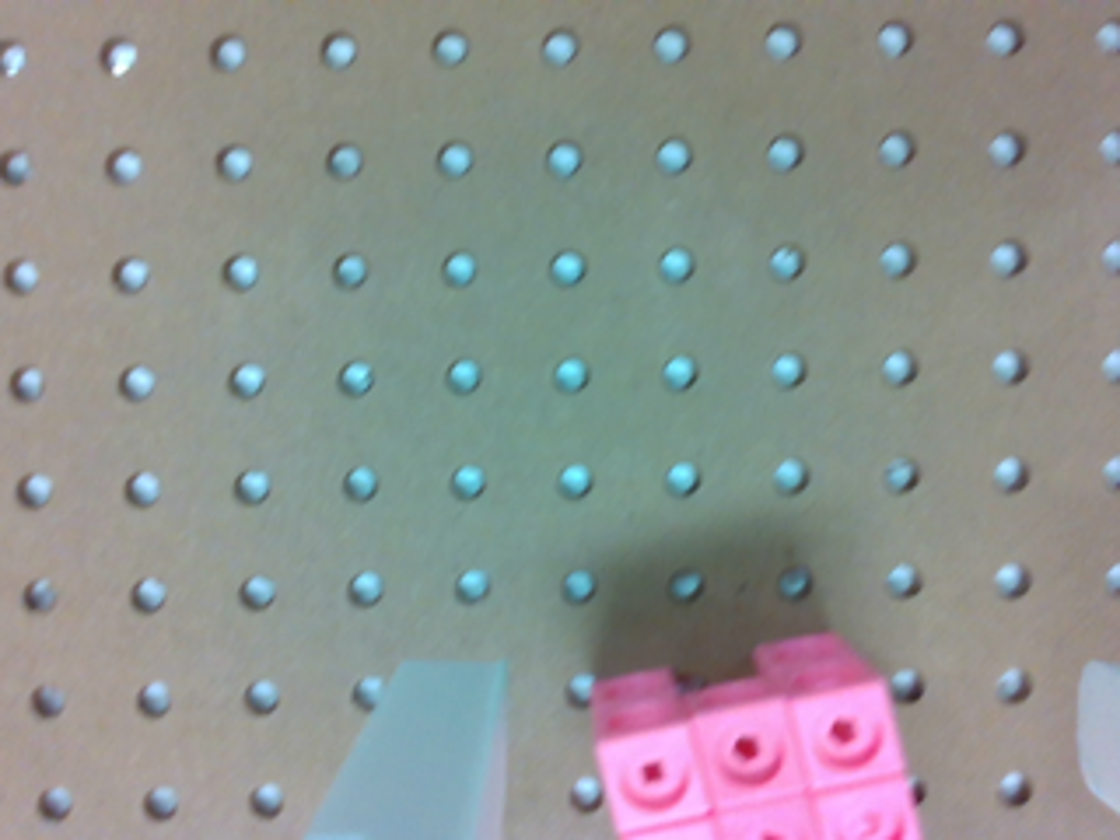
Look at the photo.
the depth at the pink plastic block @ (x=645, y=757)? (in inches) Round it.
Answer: 8 inches
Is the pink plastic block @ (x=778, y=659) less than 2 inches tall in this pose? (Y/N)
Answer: Y
